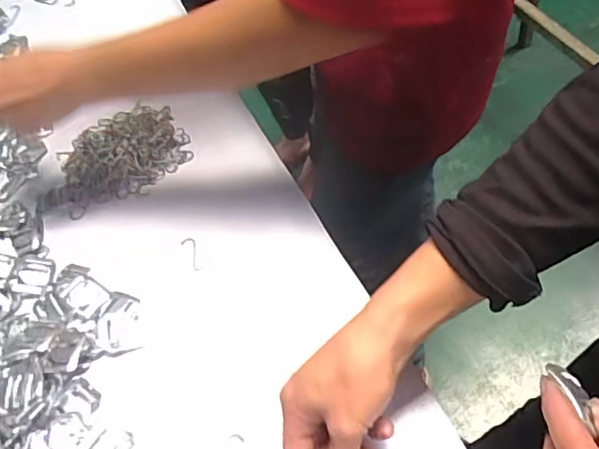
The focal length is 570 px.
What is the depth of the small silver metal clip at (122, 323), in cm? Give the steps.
Endpoints: (116, 292), (116, 355)
True size ≈ 5.2 cm
Apparent size = 355 - 292 = 63 px
Distance = focal length · true size / apparent size = 570 · 5.2 / 63 = 47.0 cm
